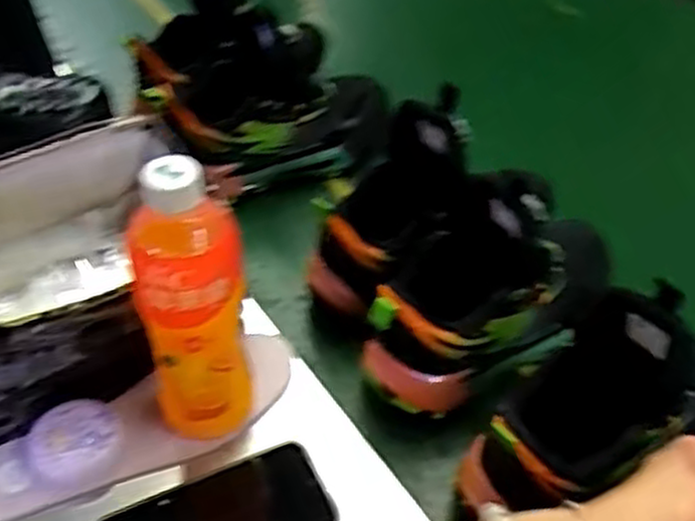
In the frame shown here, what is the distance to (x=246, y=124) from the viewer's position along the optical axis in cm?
74.2

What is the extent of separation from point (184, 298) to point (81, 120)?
0.262 meters

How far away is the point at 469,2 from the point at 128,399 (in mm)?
1019

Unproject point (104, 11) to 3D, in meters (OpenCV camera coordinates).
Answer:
(-0.412, -0.421, 1.340)

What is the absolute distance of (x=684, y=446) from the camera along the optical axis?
0.421m

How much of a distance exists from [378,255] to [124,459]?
0.242 m

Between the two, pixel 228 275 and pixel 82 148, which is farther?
pixel 82 148

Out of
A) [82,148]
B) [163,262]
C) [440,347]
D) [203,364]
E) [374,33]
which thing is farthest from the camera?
[374,33]

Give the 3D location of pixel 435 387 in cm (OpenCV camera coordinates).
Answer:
(6.5, 9.4, 59.4)

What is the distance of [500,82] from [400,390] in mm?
1007

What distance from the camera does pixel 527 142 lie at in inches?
61.28

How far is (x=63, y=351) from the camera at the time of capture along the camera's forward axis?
1.728 ft

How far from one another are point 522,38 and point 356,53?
0.959 feet

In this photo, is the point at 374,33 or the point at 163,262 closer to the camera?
the point at 163,262

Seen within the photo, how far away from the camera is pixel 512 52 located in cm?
142.7

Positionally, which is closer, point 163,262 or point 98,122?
point 163,262

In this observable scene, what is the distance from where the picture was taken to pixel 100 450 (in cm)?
53.1

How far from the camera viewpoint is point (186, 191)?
437 mm

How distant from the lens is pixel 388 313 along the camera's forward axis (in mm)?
550

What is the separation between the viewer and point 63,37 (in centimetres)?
102.4

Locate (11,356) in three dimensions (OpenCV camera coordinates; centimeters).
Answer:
(-21.7, 6.2, 51.0)

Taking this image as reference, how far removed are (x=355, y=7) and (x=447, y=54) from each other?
19.2 centimetres

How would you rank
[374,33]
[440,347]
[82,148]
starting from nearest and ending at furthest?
[440,347]
[82,148]
[374,33]
